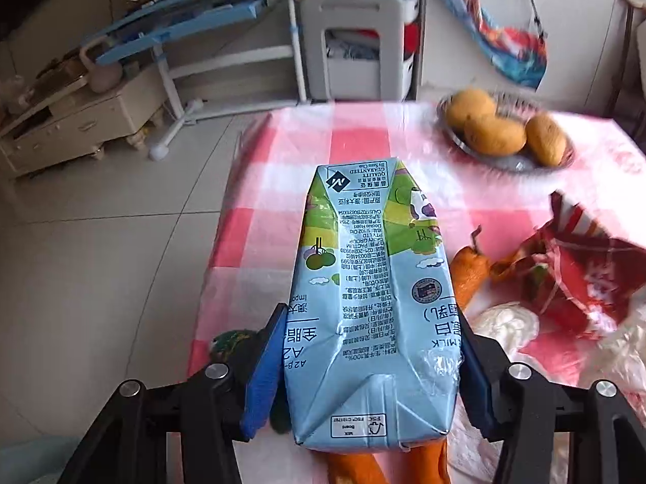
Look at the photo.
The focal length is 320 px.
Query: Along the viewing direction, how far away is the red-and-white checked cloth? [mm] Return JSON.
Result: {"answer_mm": 120}
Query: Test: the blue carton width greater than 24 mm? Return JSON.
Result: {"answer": true}
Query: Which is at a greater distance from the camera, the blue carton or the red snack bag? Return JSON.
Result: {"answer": "red snack bag"}
